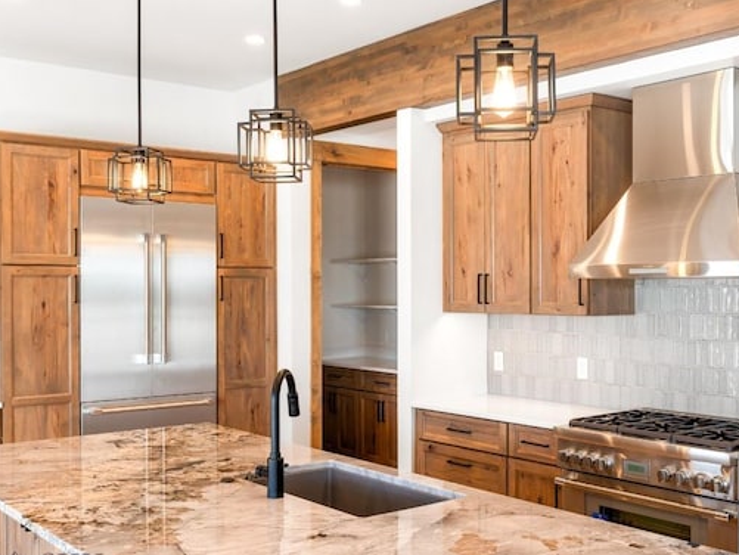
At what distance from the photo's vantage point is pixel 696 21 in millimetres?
3555

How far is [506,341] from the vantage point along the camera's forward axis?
516cm

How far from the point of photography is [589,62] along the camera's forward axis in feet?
13.1

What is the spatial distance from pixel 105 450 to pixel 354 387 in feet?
11.1

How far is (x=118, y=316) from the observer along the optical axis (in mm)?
5298

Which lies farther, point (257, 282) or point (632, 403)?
point (257, 282)

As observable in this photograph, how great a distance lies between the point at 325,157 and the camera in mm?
6095

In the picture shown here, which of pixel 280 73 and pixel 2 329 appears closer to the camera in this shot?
pixel 2 329

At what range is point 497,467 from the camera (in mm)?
4383

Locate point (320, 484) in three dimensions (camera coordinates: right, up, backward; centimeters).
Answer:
(-17, -73, -306)

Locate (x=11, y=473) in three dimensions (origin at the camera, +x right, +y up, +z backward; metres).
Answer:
(-1.19, -0.65, -2.93)

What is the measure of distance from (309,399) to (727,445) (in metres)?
3.18

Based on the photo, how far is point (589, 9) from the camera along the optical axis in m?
3.97

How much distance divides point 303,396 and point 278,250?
102cm

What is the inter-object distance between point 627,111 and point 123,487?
307 centimetres

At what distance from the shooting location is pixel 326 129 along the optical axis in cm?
560

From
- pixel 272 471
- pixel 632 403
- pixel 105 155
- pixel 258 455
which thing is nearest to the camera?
pixel 272 471

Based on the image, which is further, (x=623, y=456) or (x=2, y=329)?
(x=2, y=329)

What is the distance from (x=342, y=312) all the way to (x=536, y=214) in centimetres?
314

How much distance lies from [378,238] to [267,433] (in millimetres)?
2256

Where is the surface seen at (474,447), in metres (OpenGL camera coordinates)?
(0.55, -0.89, -4.50)

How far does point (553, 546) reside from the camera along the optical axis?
204cm

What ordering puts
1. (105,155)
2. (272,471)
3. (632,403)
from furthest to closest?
(105,155), (632,403), (272,471)
